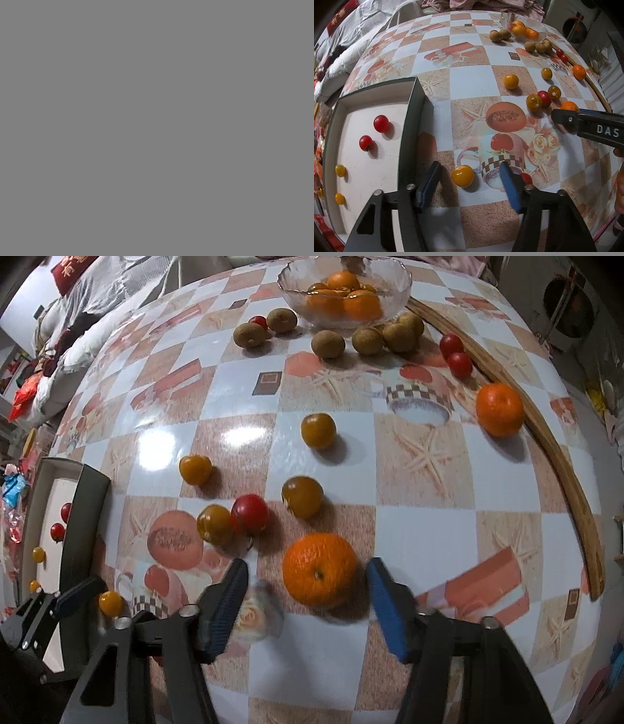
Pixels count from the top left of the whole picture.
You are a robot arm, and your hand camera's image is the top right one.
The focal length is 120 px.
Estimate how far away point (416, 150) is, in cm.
12.8
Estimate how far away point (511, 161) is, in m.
0.125
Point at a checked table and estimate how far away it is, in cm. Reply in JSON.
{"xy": [473, 81], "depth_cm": 15.8}
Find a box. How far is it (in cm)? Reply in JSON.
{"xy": [412, 124], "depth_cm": 11.6}
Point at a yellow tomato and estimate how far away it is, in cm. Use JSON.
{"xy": [462, 175], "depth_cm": 10.4}
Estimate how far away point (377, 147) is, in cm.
12.4
